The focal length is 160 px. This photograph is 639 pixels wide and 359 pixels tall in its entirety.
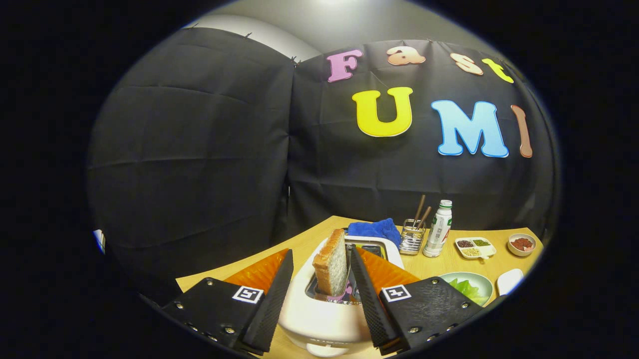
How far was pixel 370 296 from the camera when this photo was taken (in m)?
0.069

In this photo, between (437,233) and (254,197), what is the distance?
34.12 inches

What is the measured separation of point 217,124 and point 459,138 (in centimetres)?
109.6

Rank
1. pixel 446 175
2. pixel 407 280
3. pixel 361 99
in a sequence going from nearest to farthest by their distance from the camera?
pixel 407 280, pixel 446 175, pixel 361 99

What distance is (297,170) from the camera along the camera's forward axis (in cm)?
100.9

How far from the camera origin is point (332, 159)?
2.824 ft

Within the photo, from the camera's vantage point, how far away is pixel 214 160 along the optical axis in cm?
63.2

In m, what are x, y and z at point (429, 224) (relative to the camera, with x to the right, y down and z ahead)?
(0.472, 0.199, 0.606)

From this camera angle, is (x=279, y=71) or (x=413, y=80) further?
(x=279, y=71)

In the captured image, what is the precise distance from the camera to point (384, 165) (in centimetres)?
71.4

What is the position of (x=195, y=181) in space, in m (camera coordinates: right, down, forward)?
(-0.569, -0.024, 0.558)

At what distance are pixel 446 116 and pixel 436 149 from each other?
19.1 cm

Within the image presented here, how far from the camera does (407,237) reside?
450 mm

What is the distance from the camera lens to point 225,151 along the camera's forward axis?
26.45 inches

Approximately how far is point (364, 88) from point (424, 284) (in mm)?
954

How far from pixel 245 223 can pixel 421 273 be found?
2.793ft

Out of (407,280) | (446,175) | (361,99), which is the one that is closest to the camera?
(407,280)

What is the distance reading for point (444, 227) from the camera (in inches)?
14.22

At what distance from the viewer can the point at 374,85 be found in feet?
2.242

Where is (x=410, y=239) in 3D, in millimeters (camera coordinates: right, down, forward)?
(274, 195, 442)

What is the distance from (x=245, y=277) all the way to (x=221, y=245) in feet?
2.672

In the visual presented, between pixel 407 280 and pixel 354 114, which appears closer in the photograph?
pixel 407 280
